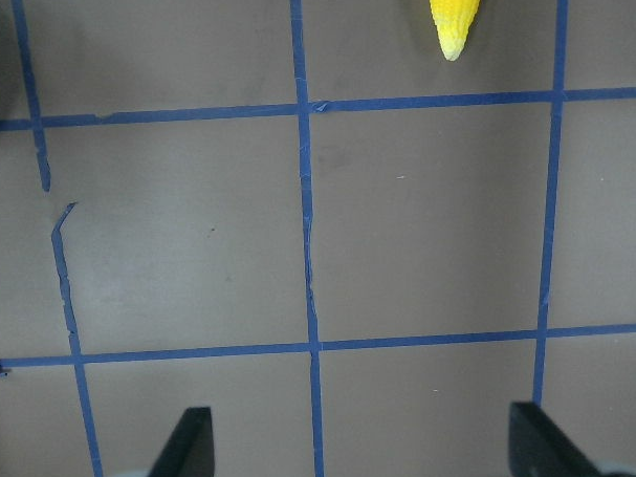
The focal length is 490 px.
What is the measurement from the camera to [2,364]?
504 millimetres

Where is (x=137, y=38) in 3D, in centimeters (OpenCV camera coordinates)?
(-16.0, -17.7, 43.1)

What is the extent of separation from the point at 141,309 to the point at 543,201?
16.29 inches

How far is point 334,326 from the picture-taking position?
50.2cm

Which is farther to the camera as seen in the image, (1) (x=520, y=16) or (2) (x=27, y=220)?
(2) (x=27, y=220)

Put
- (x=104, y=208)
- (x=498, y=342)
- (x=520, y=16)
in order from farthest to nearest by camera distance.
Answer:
1. (x=498, y=342)
2. (x=104, y=208)
3. (x=520, y=16)

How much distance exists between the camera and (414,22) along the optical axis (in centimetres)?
43.3

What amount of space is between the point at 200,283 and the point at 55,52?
24.6cm

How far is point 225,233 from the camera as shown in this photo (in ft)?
1.56

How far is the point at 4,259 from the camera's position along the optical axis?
478 mm

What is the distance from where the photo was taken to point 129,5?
0.42m

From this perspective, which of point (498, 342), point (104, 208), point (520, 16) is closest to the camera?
point (520, 16)

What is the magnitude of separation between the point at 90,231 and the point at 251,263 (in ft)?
0.52

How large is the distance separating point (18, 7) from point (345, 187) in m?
0.33

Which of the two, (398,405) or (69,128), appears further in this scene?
(398,405)

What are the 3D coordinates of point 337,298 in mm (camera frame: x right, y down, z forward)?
(20, 61, 494)

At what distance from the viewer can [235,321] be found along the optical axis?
498mm

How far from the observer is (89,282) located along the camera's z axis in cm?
48.5

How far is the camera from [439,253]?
48.5 centimetres

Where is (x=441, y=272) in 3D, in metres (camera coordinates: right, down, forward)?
(0.125, 0.034, 0.490)

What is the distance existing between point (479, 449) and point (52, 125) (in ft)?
1.81

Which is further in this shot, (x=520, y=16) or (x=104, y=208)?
(x=104, y=208)

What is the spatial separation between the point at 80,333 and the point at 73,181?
15.6 centimetres
